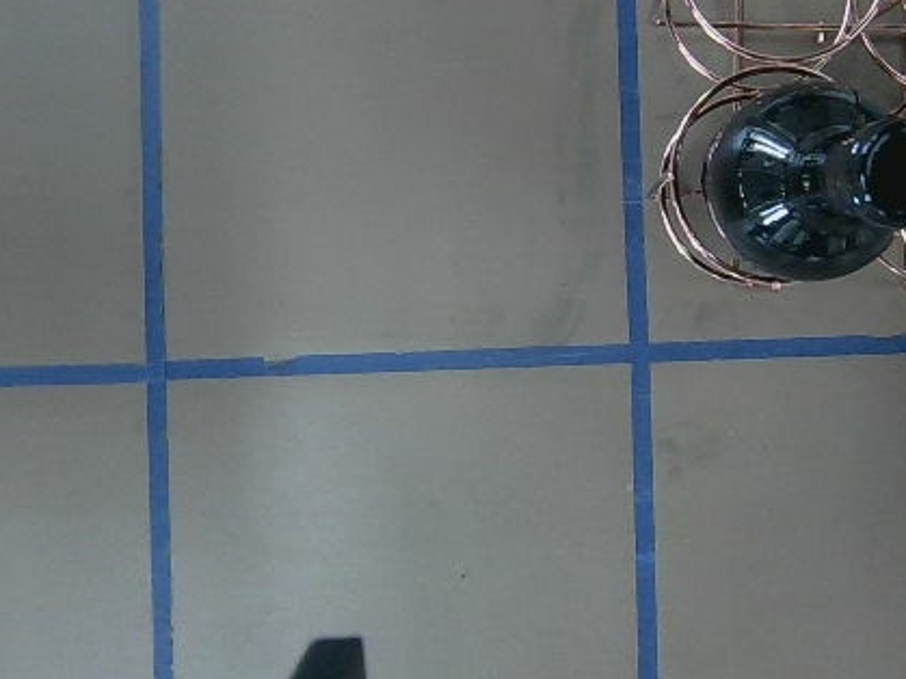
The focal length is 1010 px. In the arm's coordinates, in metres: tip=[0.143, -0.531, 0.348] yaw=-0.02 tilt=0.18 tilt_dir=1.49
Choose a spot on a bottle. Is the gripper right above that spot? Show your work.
Bottle: at (814, 176)
Going straight down, the gripper lands at: (610, 446)
Gap right in the image ~ 0.060 m
Gap up in the image ~ 0.100 m
Image right, in the arm's axes = (cos(yaw), sin(yaw)) = (cos(-0.02), sin(-0.02)) = (1.000, -0.020)
Image up, in the arm's axes = (-sin(yaw), cos(yaw)) = (0.020, 1.000)
Move = gap right * image right + gap up * image up = 0.060 * (1.000, -0.020) + 0.100 * (0.020, 1.000) = (0.062, 0.099) m
Target = tip + move = (0.143, -0.531) + (0.062, 0.099) = (0.205, -0.432) m
Length of the move = sqrt(0.062**2 + 0.099**2) = 0.117 m
Lined up (within 0.02 m)? 0.117 >= 0.02, so no
